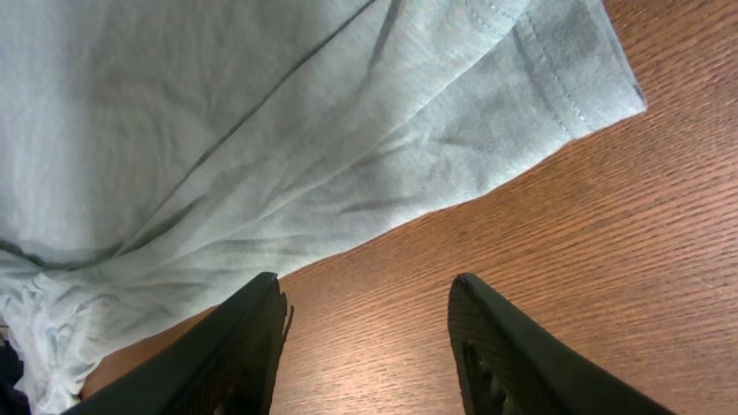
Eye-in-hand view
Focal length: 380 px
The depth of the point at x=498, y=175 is 15.1 centimeters.
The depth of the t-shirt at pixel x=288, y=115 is 18.7 centimeters.
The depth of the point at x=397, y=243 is 18.4 centimeters.
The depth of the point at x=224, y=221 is 22.9 centimeters.
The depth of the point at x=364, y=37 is 15.8 centimeters.
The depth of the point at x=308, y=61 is 17.3 centimeters.
